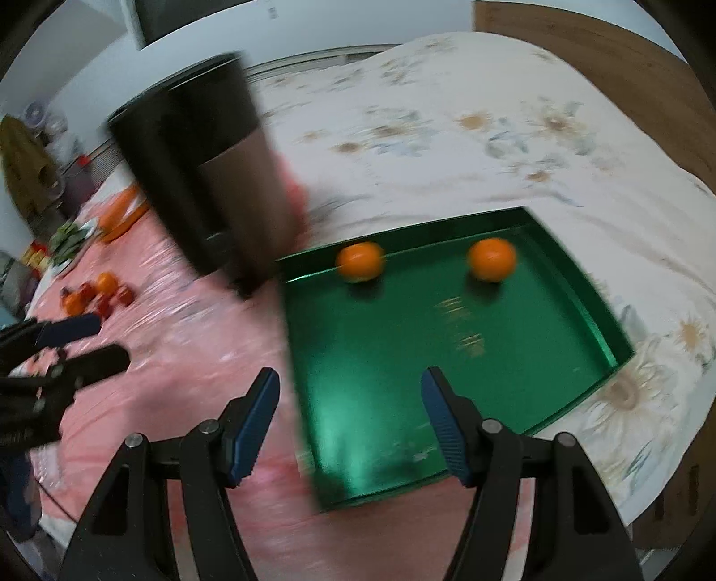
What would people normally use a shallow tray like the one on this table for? Holding or carrying things
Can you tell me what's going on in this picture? A gripper is positioned over a table with a floral cloth, where a green tray holds two round orange fruits, with a tall dark object and more produce to the left.
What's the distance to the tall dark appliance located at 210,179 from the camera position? ~7.3 inches
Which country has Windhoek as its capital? Namibia
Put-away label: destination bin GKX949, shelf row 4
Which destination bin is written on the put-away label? GKX949
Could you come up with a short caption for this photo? Two orange fruits in a green tray
